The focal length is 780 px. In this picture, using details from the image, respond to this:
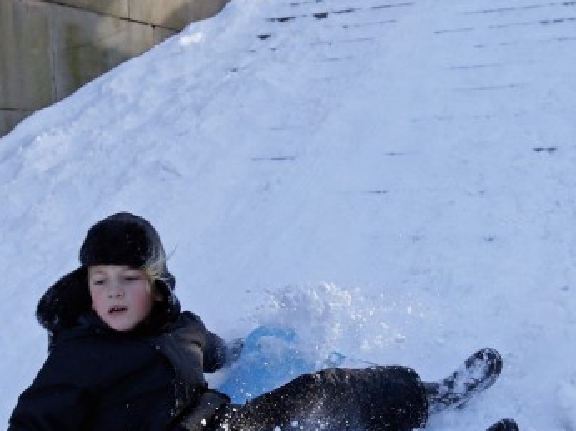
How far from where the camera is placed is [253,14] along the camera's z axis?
6125 mm

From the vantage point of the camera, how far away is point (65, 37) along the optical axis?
207 inches

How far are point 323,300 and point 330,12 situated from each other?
3.42 m

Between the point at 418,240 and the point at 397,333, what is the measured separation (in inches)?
22.8

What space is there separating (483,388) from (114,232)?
3.65 feet

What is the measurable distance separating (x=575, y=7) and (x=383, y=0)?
4.86 ft

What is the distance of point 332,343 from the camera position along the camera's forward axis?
2.62 metres

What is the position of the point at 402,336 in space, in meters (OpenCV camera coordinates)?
(0.38, 0.40, 2.58)

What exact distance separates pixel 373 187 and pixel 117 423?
1.88 m

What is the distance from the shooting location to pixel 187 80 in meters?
5.09

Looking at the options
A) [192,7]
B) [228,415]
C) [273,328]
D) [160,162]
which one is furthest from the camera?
[192,7]

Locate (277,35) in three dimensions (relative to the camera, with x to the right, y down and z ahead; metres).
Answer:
(-0.07, -1.29, 5.58)

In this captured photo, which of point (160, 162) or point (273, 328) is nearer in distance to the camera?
point (273, 328)

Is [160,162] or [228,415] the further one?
[160,162]

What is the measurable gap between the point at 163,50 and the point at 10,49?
116 cm

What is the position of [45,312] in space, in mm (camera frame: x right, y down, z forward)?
(-600, 238, 2063)

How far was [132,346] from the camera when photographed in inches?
77.4

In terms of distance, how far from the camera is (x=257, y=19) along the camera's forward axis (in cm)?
603

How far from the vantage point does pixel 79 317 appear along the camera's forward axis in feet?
6.82

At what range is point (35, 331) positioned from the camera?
301cm

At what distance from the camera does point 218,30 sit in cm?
594

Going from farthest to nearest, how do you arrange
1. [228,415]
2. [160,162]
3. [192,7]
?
1. [192,7]
2. [160,162]
3. [228,415]
